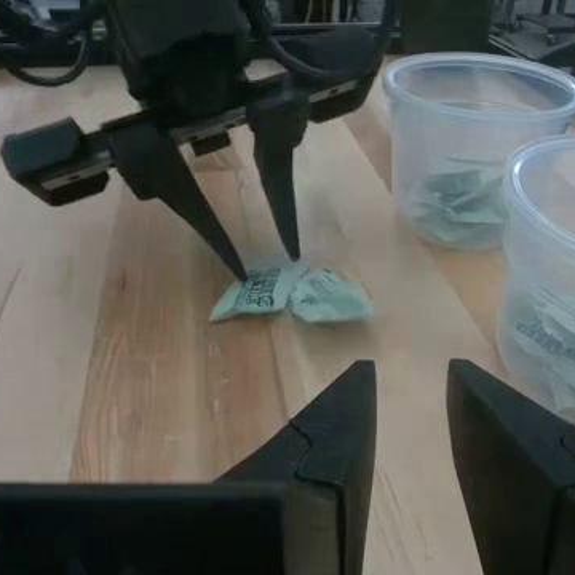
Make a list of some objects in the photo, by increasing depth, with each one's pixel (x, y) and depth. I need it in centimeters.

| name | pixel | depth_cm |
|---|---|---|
| light green paper packet | [320, 296] | 26.5 |
| light green paper packet | [446, 187] | 28.1 |

